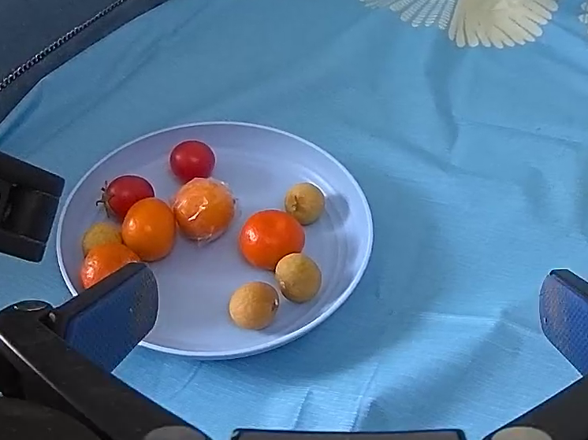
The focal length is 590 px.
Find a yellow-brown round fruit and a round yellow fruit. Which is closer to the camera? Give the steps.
Yellow-brown round fruit: at (252, 306), depth ≈ 30.9 cm
Round yellow fruit: at (305, 200), depth ≈ 38.1 cm
Comparison: 30.9 < 38.1
Closer: yellow-brown round fruit
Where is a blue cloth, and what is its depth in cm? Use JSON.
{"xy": [497, 168], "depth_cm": 44.8}
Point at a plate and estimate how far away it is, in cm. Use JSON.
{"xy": [257, 160], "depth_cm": 42.2}
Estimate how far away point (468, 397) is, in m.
0.291
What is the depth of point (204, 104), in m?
0.483
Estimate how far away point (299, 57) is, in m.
0.551
